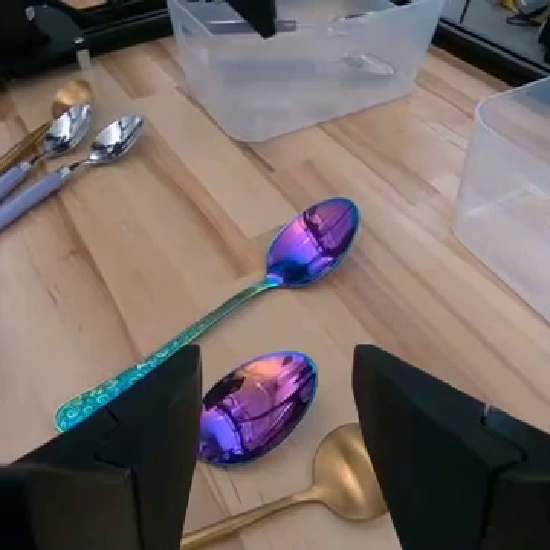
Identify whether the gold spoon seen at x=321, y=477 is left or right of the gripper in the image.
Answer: right
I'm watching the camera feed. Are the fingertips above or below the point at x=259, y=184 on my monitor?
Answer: below
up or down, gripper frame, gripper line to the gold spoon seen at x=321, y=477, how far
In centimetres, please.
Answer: 10 cm down
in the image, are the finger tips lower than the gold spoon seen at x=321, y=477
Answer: no
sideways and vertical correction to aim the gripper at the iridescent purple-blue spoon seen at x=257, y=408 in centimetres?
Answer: 0 cm to the left; 7 cm down
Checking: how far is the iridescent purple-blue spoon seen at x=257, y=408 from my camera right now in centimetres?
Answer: 22 cm
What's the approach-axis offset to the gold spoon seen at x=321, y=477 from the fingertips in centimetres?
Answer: 7 cm
